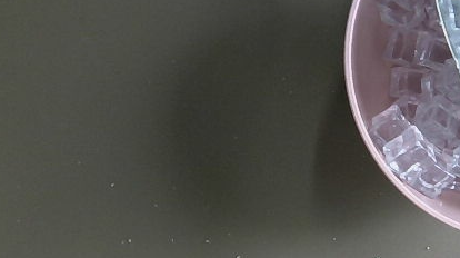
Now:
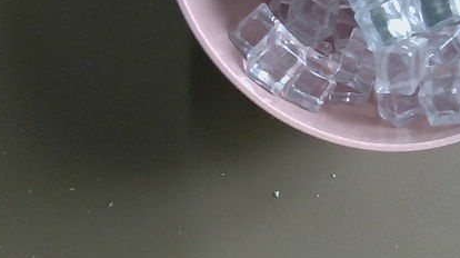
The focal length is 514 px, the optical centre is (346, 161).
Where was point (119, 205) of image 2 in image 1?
out of view
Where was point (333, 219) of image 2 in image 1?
out of view
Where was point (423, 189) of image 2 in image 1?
out of view
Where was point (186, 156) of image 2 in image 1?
[305, 220]
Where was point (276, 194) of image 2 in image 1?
out of view
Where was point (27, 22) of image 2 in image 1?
[189, 98]
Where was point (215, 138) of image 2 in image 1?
[331, 207]
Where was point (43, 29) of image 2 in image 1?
[201, 105]
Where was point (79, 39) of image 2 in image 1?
[229, 115]
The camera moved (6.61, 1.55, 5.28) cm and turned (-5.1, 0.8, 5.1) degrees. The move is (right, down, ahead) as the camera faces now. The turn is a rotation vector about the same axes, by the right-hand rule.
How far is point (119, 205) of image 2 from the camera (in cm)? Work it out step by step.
Match in image 1: out of view, so can't triangulate
Depth by eye ≈ 31.2 cm
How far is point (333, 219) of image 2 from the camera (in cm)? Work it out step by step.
Match in image 1: out of view, so can't triangulate
Depth by eye ≈ 33.1 cm
